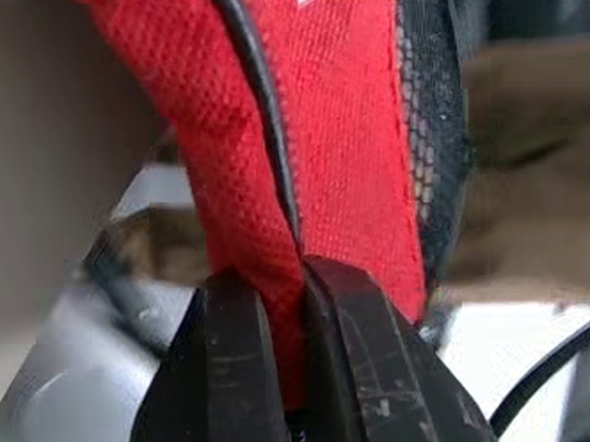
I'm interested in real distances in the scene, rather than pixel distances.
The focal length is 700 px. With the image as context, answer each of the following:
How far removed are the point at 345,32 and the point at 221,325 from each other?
0.209 ft

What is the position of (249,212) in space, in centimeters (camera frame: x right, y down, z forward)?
(-0.5, -0.1, 8.0)

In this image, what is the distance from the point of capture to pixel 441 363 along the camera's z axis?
73mm

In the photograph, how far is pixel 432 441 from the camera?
0.213 feet

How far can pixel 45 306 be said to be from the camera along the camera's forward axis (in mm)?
100

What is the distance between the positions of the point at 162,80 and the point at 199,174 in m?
0.01

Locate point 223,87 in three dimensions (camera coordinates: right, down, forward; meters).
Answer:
(-0.007, -0.014, 0.071)

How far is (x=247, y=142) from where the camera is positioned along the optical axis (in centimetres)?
7.5

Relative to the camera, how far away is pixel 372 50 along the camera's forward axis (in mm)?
126

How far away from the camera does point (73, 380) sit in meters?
0.33

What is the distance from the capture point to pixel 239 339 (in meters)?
0.07

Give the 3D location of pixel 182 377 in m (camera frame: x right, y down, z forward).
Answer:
(-0.011, 0.016, 0.069)

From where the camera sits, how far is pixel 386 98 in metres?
0.13

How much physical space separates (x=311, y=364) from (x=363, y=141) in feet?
0.19

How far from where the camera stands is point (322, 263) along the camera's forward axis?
8.6 cm

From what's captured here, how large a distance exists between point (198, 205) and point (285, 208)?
0.01m
